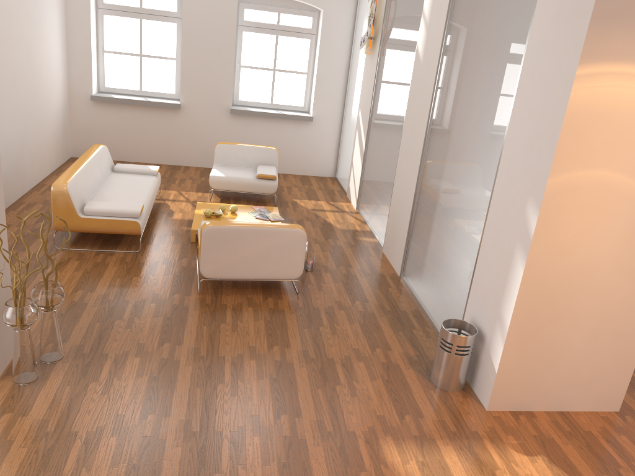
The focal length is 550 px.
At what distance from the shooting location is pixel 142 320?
4309 millimetres

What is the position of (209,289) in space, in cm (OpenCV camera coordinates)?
(-96, 46, 493)

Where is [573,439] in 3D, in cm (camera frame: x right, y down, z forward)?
(165, 129, 353)

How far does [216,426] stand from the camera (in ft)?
10.7

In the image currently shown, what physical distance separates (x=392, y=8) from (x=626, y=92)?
162 inches

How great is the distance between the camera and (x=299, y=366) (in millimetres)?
3950

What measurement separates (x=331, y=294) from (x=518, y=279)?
2.07m

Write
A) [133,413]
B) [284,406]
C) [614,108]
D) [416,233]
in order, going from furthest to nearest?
[416,233], [284,406], [133,413], [614,108]

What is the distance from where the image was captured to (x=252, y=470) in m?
2.97

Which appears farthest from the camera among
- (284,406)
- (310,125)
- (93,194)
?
(310,125)

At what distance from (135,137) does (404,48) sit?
4.73m

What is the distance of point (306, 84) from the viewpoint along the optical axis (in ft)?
30.0

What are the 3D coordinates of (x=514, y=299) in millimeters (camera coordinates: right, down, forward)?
(1233, 386, 3444)

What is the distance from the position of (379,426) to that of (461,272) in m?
1.44

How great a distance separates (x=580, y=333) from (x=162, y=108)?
7070 mm

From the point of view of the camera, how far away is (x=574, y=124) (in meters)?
3.06

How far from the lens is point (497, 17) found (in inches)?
155

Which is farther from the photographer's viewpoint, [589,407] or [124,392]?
[589,407]

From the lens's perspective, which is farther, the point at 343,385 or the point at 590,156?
the point at 343,385

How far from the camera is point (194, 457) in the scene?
301 cm

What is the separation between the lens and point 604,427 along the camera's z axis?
3.68 m

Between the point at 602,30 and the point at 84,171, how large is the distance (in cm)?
492
